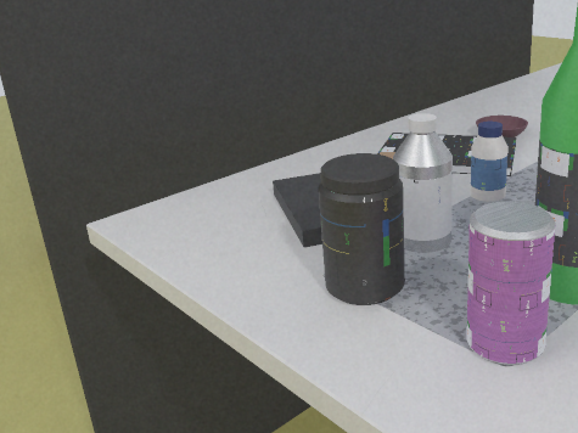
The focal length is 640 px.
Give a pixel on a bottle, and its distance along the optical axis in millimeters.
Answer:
(489,163), 786 millimeters

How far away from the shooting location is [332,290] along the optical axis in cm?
62.6

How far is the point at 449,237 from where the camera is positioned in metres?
0.71

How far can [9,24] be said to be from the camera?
87.6 centimetres

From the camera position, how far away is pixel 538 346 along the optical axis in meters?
0.51

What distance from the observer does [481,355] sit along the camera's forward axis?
524 mm

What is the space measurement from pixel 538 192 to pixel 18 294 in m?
1.87

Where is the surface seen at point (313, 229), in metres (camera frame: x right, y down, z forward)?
(0.028, 0.015, 0.733)

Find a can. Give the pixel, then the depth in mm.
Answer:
(509,281), 481 mm

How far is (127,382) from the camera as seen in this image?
1.16 meters

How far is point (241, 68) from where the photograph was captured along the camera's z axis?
1115 millimetres

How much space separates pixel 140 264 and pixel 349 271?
269 millimetres

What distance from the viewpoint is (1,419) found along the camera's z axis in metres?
1.58

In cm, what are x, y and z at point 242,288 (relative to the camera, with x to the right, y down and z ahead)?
(-4.6, 7.4, 67.2)
